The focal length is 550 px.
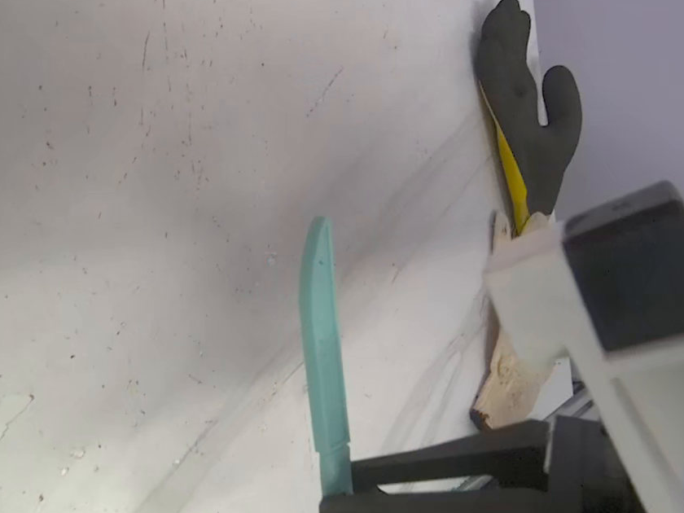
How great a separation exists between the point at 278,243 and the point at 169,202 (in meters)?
0.081

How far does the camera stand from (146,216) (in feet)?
0.895

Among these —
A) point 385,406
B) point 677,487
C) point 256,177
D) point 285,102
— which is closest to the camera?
point 677,487

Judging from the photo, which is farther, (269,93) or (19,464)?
(269,93)

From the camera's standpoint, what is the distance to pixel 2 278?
0.213m

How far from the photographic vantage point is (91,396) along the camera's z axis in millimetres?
238

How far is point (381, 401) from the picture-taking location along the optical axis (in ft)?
1.349

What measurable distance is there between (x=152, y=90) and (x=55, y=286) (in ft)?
0.366

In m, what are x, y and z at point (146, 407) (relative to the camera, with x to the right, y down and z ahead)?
(-0.100, 0.072, 0.260)

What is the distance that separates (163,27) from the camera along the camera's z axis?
0.968ft

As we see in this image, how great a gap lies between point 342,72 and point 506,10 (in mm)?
221

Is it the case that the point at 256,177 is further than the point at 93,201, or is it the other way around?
the point at 256,177

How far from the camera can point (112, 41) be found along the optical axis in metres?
0.270

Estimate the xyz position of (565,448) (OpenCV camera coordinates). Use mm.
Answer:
(76, 65, 212)

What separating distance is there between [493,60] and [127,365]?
425 mm

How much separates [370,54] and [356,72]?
25 millimetres

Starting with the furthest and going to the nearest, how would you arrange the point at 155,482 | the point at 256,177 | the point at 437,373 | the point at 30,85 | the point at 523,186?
the point at 523,186, the point at 437,373, the point at 256,177, the point at 155,482, the point at 30,85

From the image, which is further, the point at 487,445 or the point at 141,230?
the point at 141,230

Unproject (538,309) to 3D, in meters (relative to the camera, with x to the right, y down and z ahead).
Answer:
(0.052, 0.015, 0.168)

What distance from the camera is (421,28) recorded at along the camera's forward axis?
0.490 m

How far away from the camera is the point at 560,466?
20.2 centimetres

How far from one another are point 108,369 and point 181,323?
48 millimetres

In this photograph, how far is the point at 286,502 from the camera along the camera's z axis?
0.328 metres
